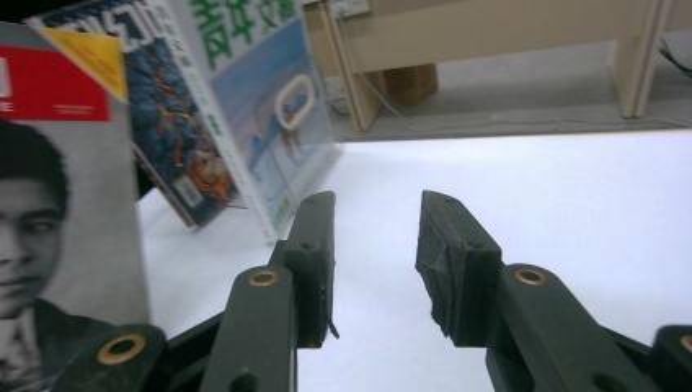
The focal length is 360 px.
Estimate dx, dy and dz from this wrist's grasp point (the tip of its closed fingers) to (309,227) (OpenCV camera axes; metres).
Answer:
(-0.017, 0.001, -0.028)

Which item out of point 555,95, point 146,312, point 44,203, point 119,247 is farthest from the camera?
point 555,95

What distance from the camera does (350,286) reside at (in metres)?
0.324

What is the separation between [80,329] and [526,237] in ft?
1.244

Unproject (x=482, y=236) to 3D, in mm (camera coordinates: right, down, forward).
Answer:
(30, 9, 79)

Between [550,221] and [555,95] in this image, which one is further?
[555,95]

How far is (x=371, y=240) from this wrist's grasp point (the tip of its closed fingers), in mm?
252

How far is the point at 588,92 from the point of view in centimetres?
166.1

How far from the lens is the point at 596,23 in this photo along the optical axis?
125.9 centimetres

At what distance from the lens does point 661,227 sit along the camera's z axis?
28.3cm

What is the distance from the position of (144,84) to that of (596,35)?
151.5 centimetres

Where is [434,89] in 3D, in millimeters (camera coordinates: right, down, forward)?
(528, -636, 2099)

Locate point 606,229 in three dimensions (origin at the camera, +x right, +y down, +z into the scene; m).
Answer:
(0.219, 0.028, 0.296)

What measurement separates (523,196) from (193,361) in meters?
0.351

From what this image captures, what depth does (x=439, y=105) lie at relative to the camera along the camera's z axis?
6.427 ft

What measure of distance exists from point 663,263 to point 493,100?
1.757 meters

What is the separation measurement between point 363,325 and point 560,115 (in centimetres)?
166.5

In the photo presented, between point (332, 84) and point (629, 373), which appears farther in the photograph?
point (332, 84)

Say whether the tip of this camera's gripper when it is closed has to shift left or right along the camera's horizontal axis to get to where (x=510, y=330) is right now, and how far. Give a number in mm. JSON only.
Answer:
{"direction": "right", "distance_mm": 23}

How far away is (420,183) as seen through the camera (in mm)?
410

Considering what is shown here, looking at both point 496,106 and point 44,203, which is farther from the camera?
point 496,106

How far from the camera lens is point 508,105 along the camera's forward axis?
176.4 centimetres

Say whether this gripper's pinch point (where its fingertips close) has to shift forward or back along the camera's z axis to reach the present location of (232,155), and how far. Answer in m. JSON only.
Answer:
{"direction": "forward", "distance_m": 0.210}

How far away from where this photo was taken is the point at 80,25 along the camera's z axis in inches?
13.76

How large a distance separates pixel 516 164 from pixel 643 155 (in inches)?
4.47

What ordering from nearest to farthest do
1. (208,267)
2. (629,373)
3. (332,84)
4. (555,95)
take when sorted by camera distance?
(629,373) < (208,267) < (555,95) < (332,84)

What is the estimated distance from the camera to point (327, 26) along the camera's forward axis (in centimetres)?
162.5
